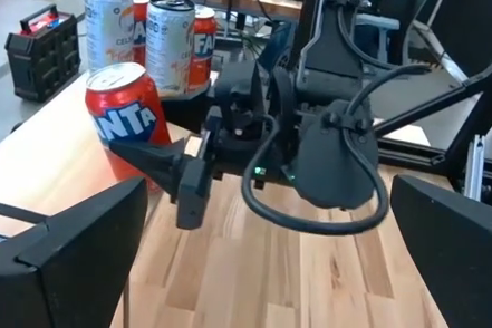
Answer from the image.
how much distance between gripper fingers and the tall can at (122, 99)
It measures 23.5 cm.
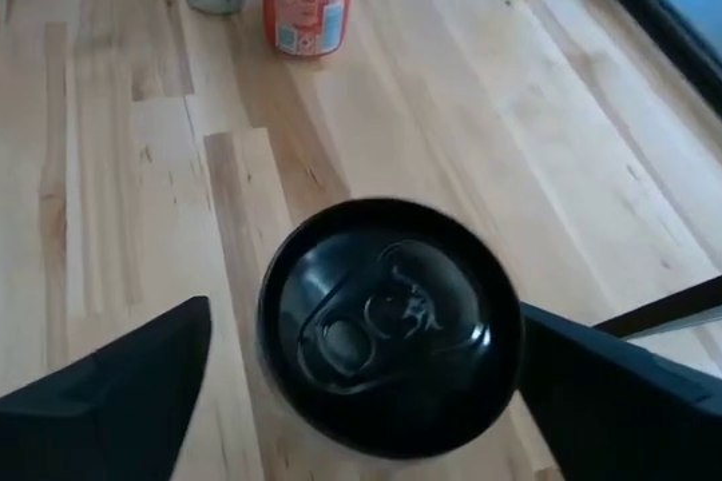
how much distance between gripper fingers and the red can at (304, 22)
It measures 26.5 cm.
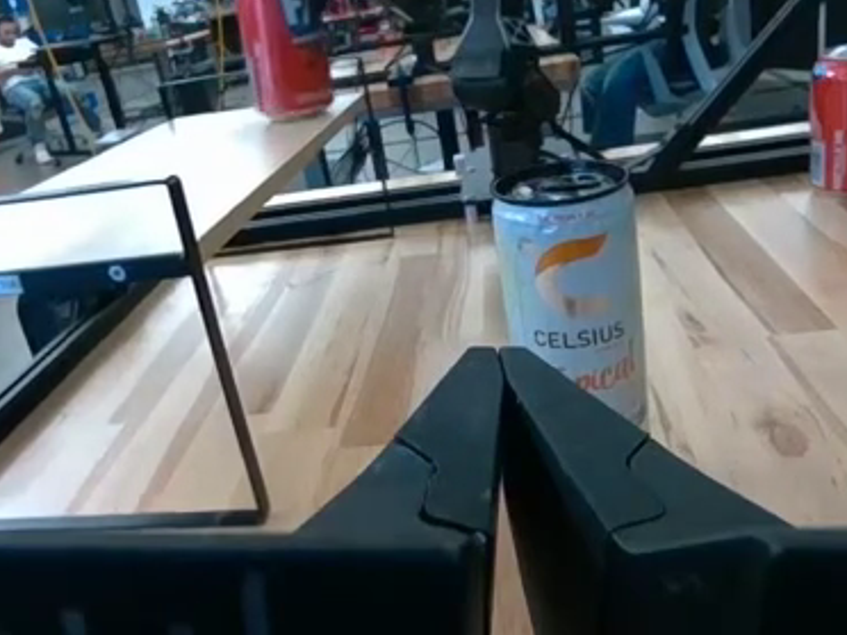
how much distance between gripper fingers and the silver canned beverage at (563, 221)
It measures 17.8 cm.
